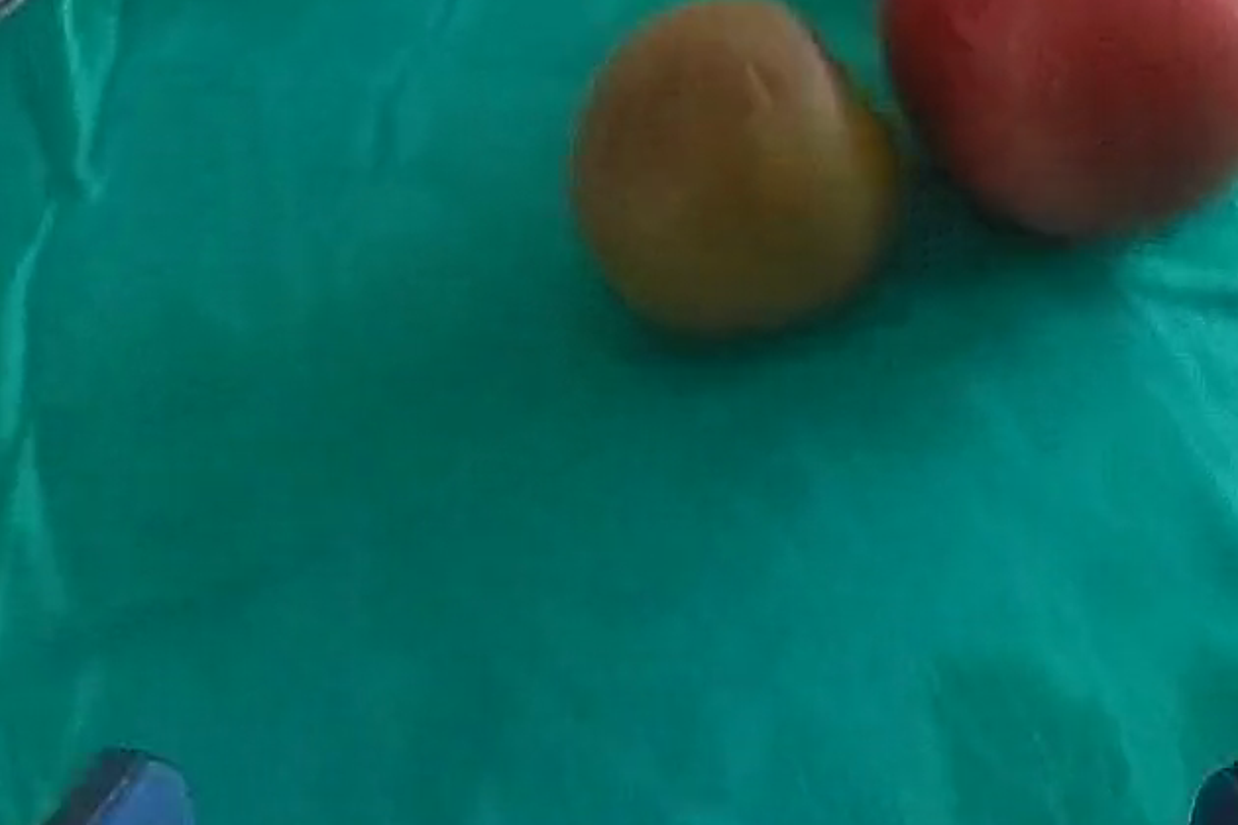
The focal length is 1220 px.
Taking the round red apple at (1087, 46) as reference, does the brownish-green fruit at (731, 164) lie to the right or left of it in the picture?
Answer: Left
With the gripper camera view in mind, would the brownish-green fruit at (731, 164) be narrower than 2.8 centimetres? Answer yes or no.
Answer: No
